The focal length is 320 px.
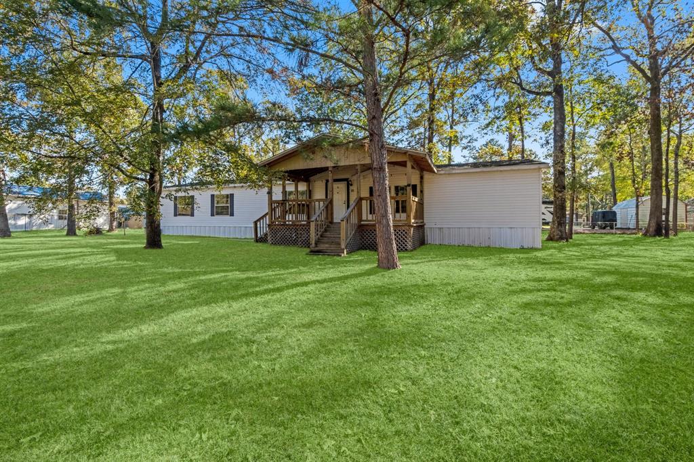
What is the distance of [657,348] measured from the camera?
2984 mm

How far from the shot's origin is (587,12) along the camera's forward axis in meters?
5.57

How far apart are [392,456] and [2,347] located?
3.81 meters

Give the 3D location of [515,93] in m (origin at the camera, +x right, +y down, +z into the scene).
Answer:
(8.63, -7.03, 16.34)

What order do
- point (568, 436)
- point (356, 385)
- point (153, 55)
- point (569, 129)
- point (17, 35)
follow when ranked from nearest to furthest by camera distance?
1. point (568, 436)
2. point (356, 385)
3. point (17, 35)
4. point (153, 55)
5. point (569, 129)

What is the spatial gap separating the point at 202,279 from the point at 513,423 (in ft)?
19.0

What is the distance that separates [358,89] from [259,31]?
7.83ft

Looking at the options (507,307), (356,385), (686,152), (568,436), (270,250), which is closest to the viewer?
(568,436)

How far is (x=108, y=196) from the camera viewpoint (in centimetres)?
778

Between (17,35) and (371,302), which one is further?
(17,35)

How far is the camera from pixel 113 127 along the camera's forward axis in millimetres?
7750

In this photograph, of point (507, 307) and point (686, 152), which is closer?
point (507, 307)

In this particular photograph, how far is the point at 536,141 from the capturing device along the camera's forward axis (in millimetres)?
20578

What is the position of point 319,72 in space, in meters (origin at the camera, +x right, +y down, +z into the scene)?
(-0.62, -3.60, 7.24)

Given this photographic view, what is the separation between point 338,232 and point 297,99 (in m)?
5.21

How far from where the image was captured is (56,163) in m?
6.39

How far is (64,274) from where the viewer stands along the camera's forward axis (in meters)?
6.75

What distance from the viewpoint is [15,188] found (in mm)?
8008

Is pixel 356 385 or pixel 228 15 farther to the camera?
pixel 228 15

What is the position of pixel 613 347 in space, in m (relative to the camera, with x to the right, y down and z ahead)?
(2.52, 1.10, 3.02)

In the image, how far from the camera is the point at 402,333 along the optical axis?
340 cm

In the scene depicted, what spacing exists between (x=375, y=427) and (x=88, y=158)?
24.0ft

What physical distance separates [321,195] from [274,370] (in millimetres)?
12810
